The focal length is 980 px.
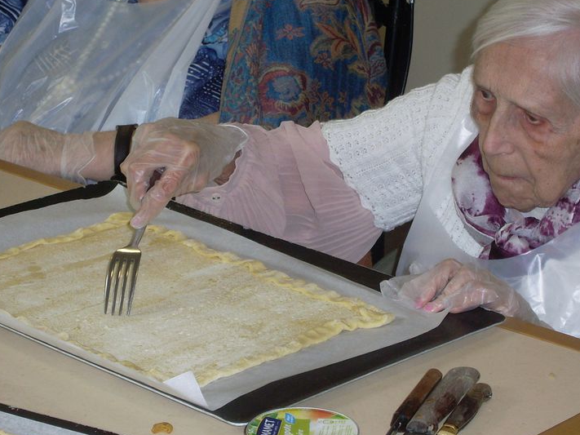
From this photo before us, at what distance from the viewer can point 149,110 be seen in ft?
6.26

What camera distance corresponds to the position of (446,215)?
57.1 inches

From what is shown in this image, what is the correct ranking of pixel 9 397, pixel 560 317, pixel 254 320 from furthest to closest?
pixel 560 317 → pixel 254 320 → pixel 9 397

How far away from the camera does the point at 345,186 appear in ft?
5.12

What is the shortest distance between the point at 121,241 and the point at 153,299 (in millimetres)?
160

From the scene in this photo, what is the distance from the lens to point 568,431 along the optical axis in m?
0.78

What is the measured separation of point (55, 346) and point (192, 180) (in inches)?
19.5

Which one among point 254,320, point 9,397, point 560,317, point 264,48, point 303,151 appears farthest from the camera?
point 264,48

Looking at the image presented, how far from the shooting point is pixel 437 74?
11.0 ft

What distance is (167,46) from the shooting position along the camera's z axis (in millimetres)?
1946

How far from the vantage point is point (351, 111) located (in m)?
1.97

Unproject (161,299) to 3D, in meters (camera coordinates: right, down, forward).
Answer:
(-0.14, 0.09, 1.05)

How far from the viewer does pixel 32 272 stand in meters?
1.08

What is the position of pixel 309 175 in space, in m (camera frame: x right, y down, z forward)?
(0.03, -0.07, 1.55)

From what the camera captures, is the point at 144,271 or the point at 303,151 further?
the point at 303,151

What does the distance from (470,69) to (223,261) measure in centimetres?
53

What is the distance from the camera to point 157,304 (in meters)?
1.03

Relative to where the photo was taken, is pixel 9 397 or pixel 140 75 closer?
pixel 9 397

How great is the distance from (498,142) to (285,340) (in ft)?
1.42

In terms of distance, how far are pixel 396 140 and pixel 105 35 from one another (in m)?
0.79

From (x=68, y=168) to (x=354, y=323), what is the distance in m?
0.78

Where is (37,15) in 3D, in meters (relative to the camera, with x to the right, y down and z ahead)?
(-0.54, -0.43, 2.08)

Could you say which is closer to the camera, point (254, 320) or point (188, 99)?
point (254, 320)
